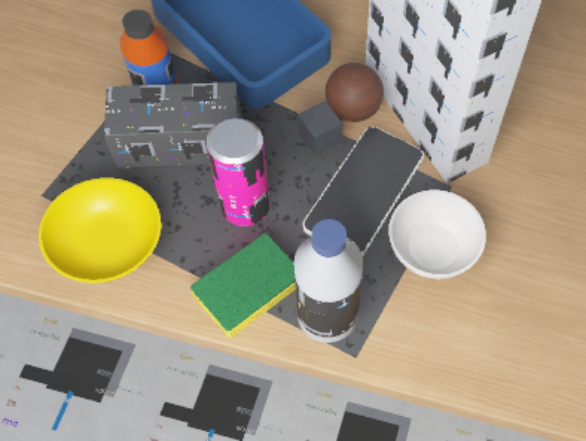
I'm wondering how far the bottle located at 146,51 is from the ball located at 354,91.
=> 22.6 cm
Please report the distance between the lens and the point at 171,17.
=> 100.8 cm
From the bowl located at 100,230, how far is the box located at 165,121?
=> 13.4 cm
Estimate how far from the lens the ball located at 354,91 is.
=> 92.3 cm
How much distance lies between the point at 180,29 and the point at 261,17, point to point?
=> 10.4 cm
